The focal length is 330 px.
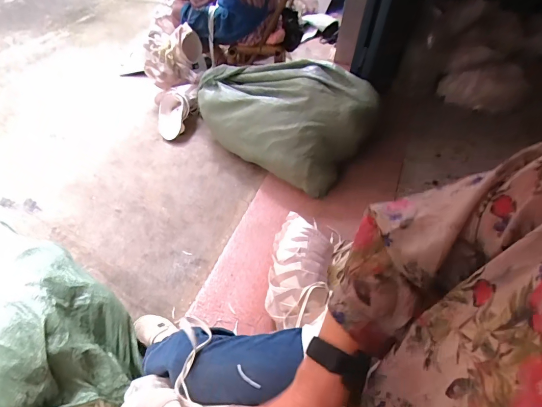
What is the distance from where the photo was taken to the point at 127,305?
99.0 centimetres

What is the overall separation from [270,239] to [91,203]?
2.455ft

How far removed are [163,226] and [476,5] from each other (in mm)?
2131

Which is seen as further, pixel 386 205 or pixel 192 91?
pixel 192 91

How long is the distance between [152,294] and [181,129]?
2.789ft

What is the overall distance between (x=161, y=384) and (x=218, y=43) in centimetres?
161.3

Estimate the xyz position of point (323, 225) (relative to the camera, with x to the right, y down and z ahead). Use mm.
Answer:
(188, 79, 1201)

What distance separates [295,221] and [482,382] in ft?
2.776

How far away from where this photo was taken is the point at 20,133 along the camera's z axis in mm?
1727

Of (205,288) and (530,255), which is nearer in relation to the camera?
(530,255)

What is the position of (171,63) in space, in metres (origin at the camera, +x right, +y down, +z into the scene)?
(-0.503, -0.706, 1.655)

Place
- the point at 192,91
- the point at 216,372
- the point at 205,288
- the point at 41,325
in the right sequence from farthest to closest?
1. the point at 192,91
2. the point at 205,288
3. the point at 41,325
4. the point at 216,372

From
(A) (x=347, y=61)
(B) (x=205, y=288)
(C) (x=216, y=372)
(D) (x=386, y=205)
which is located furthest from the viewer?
(A) (x=347, y=61)

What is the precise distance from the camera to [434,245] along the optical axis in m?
0.289

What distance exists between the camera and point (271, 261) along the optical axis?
105.4 cm

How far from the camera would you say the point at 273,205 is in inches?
48.79

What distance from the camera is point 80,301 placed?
0.776 metres

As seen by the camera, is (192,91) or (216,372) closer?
(216,372)

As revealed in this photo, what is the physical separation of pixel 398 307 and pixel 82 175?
1472mm

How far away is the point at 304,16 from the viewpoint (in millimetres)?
2566

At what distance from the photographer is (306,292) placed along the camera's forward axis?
86.3 centimetres

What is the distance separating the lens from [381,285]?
0.326 m

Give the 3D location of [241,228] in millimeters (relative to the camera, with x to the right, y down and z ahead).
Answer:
(-104, 90, 1172)
